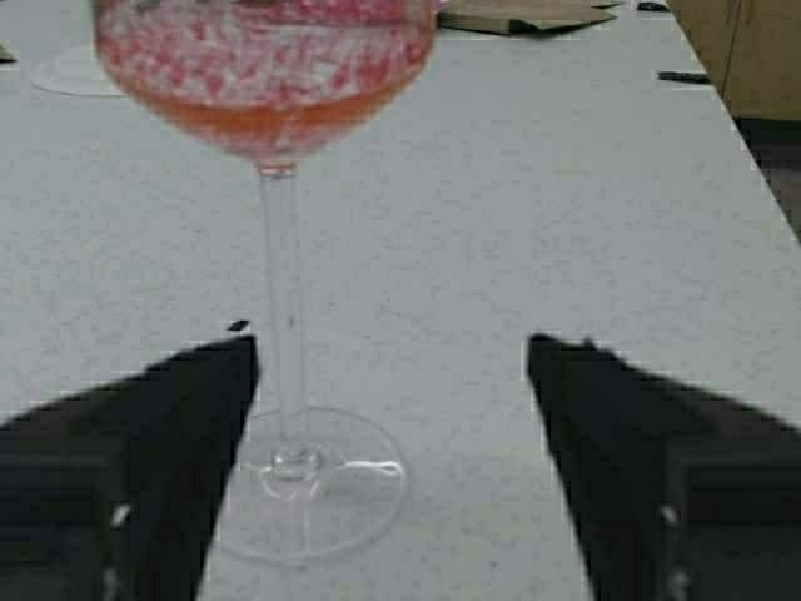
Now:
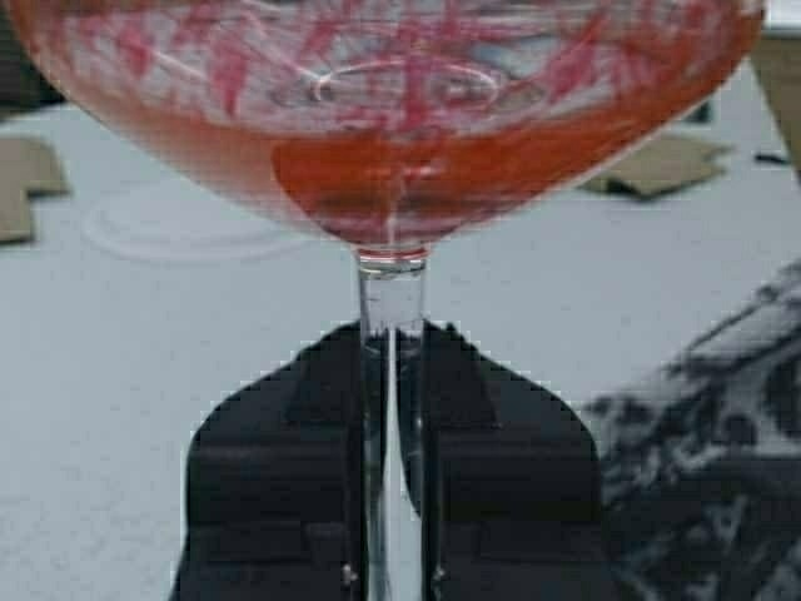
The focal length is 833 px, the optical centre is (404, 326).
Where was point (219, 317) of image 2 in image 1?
hidden
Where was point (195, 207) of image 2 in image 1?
hidden
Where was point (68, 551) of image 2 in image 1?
[79, 228]
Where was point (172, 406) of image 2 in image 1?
[144, 153]
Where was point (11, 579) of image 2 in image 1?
[37, 244]
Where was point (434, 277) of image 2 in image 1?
hidden
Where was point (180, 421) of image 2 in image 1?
[154, 160]
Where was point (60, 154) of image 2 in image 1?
out of view
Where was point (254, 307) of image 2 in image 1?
hidden
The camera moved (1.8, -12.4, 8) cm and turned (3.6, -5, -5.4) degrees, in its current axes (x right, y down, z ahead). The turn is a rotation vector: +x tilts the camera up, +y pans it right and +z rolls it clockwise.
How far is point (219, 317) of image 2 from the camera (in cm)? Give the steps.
In image 1: hidden, so can't triangulate
Depth ≈ 51.6 cm
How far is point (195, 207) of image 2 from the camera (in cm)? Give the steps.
In image 1: hidden, so can't triangulate
Depth ≈ 69.3 cm
